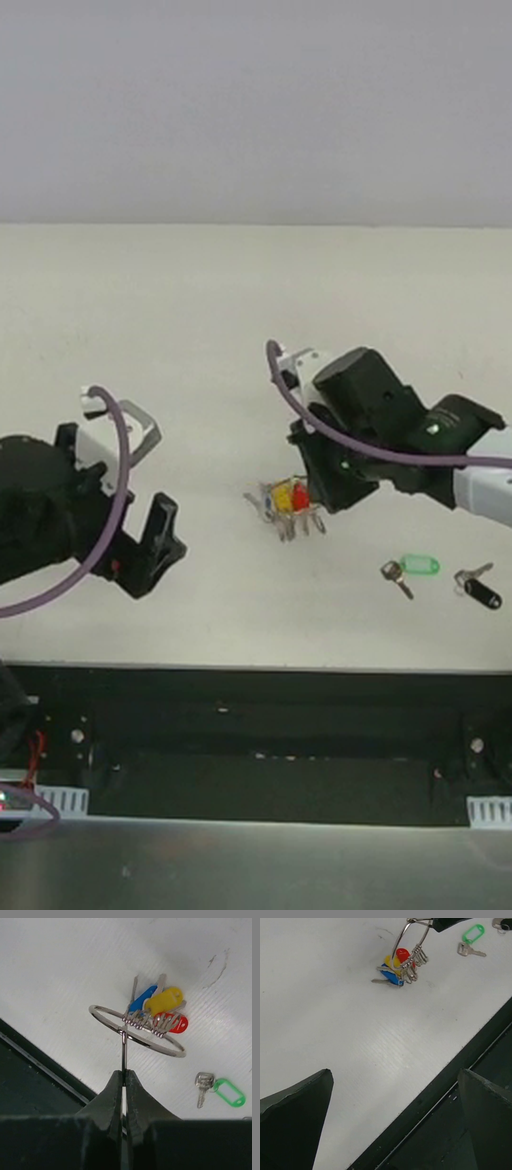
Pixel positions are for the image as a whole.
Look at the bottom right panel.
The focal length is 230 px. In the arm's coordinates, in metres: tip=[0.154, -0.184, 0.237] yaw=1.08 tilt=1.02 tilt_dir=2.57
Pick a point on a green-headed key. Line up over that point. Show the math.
Green-headed key: at (472, 934)
Going straight down, the gripper lands at: (380, 1076)
Gap right in the image ≈ 0.162 m
Gap up in the image ≈ 0.255 m
Image right, in the arm's axes = (cos(yaw), sin(yaw)) = (cos(1.08), sin(1.08)) = (0.471, 0.882)
Image up, in the arm's axes = (-sin(yaw), cos(yaw)) = (-0.882, 0.471)
Move = gap right · image right + gap up · image up = 0.162 · (0.471, 0.882) + 0.255 · (-0.882, 0.471) = (-0.149, 0.263) m
Target = tip + move = (0.154, -0.184) + (-0.149, 0.263) = (0.005, 0.079) m
Length of the move = √((-0.149)² + 0.263²) = 0.302 m
Already lined up (within 0.02 m)? 0.302 ≥ 0.02, so no
